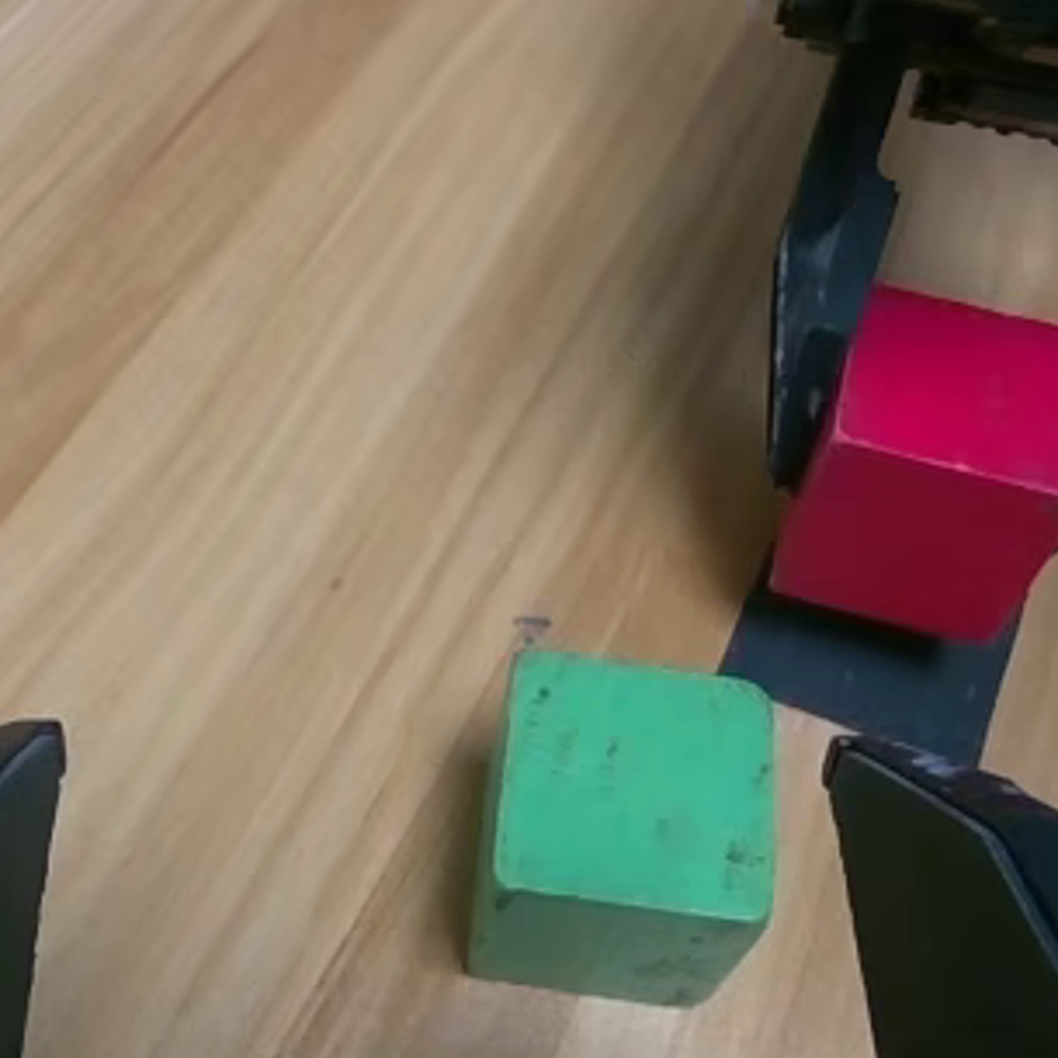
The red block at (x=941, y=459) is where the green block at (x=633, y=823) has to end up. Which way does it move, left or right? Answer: right
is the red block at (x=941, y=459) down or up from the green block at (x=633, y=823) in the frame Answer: up
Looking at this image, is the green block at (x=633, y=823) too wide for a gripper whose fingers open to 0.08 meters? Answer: No.
